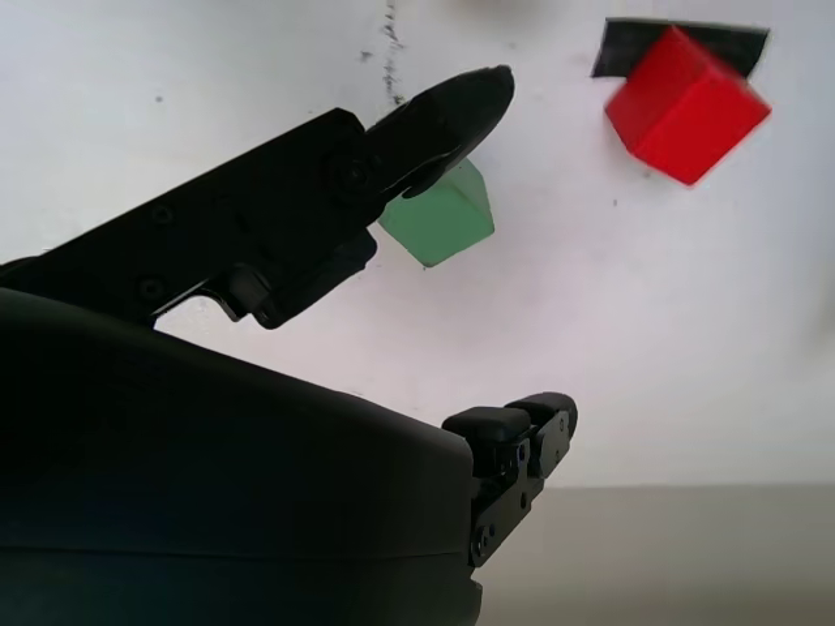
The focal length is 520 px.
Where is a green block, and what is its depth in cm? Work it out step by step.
Location: (441, 215)
Edge pixels: (399, 242), (487, 191)
Span in pixels = sqrt((487 - 399)^2 + (242 - 191)^2) = 102 px
Actual span ≈ 5.8 cm
Depth = focal length * actual span / span in pixels = 520 * 5.8 / 102 = 29.6 cm
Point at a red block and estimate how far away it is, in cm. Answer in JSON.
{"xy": [684, 103], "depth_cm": 23.2}
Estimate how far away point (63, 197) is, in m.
0.313
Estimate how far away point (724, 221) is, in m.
0.354
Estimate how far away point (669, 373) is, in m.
0.502
